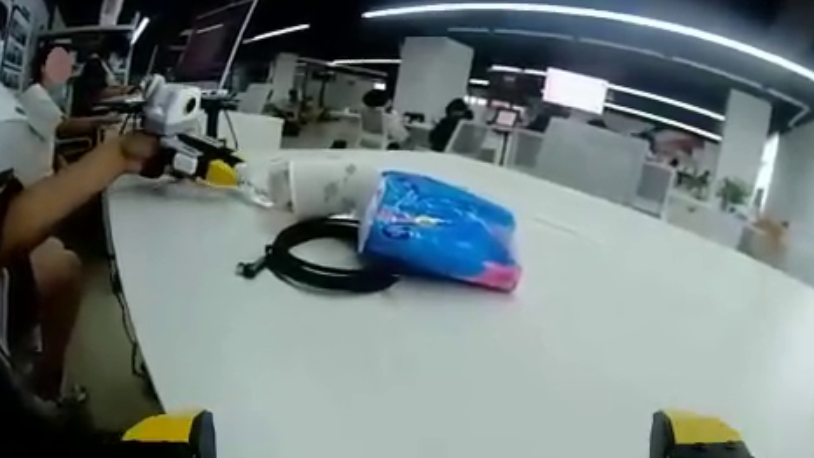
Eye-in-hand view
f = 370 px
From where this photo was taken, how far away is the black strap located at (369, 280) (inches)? 10.9
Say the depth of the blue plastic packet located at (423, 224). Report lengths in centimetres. 30.0
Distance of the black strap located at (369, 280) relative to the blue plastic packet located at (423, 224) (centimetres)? 6.4
